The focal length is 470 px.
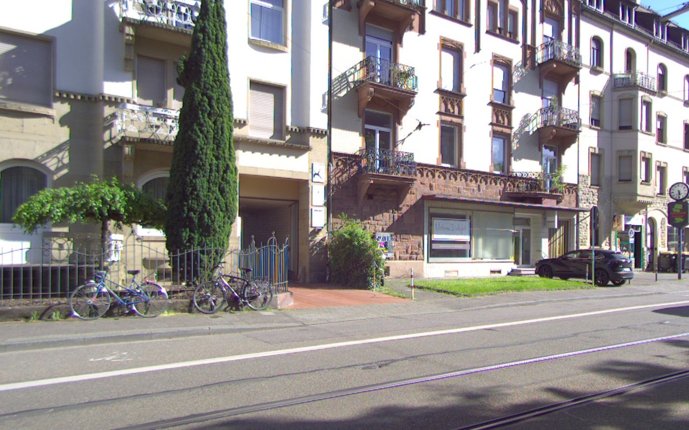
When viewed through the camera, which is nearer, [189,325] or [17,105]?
[189,325]

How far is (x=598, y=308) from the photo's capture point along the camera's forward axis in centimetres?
1168

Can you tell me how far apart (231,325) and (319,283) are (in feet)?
24.9

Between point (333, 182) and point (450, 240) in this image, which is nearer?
point (333, 182)

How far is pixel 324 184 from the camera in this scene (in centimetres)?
1898

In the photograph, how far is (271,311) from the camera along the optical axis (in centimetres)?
1073

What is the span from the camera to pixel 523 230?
2616cm

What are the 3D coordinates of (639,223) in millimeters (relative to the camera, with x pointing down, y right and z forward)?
(542, 19679, 30243)

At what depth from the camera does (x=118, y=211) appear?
11290 millimetres

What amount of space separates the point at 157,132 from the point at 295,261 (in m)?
6.77

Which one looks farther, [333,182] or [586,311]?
[333,182]

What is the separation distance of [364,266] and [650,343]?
32.9ft

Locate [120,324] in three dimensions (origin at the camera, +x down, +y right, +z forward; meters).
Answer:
(1.90, -4.03, 8.62)

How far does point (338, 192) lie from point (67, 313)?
11.6m

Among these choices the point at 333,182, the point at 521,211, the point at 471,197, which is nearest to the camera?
the point at 333,182

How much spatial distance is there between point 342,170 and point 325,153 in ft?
3.23

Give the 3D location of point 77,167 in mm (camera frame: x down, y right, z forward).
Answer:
(-1368, -8158, 14994)

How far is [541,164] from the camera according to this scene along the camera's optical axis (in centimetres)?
2900

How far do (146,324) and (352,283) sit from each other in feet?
29.5

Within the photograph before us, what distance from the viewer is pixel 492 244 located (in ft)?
77.4

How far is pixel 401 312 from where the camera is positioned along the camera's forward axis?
11.1 m

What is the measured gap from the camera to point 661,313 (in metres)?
10.6

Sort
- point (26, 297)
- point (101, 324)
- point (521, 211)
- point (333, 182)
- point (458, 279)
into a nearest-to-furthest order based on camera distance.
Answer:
1. point (101, 324)
2. point (26, 297)
3. point (458, 279)
4. point (333, 182)
5. point (521, 211)
